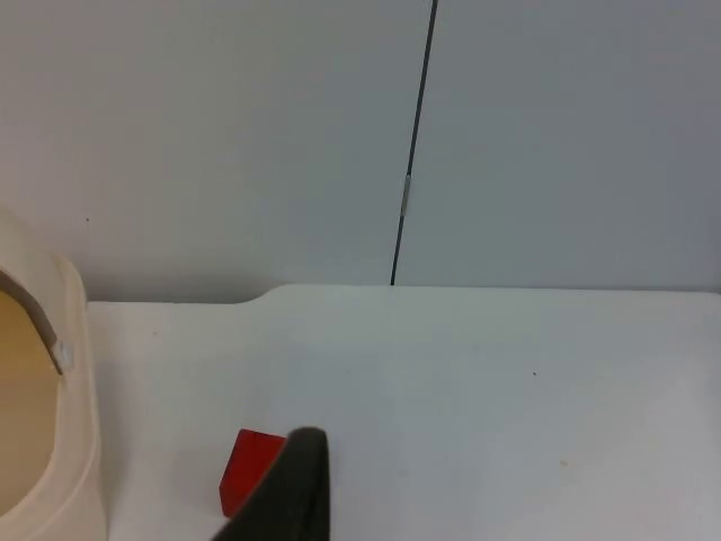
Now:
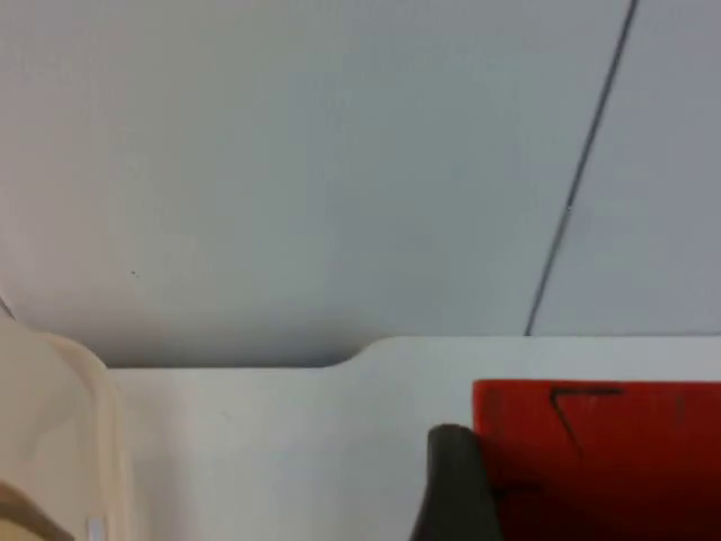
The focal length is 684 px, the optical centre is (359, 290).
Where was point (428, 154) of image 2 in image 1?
[308, 131]
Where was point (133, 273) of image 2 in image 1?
[89, 220]
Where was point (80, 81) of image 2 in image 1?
[65, 65]
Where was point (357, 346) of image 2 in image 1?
[260, 291]
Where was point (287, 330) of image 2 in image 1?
[208, 277]
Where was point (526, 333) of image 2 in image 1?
[391, 282]
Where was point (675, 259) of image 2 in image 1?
[488, 221]
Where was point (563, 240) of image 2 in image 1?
[409, 203]
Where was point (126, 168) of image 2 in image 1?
[92, 132]
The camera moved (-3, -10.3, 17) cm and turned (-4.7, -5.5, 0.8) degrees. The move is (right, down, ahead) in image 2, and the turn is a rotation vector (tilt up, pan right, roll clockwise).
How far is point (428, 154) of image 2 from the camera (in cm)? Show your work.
Match in image 1: (308, 131)
Lens distortion: small
With the camera's turn undone = (308, 131) rotated by (4.7, 5.5, -0.8) degrees = (371, 71)
Parallax in y = 71 - 154 = -83 px
Pixels from centre = 71 - 290 = -219 px
Depth = (focal length · move down - pixels from centre · move ahead) / parallax = (684 · (-10.3) - (-219) · 17) / (-83) = (-7045.2 - (-3723)) / (-83) = -3322.2 / (-83) = 40.0 cm
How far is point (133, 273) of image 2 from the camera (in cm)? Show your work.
Match in image 1: (89, 220)
Lens distortion: small
With the camera's turn undone = (89, 220) rotated by (4.7, 5.5, -0.8) degrees = (158, 169)
Parallax in y = 169 - 273 = -104 px
Pixels from centre = 169 - 290 = -121 px
Depth = (focal length · move down - pixels from centre · move ahead) / parallax = (684 · (-10.3) - (-121) · 17) / (-104) = (-7045.2 - (-2057)) / (-104) = -4988.2 / (-104) = 48.0 cm
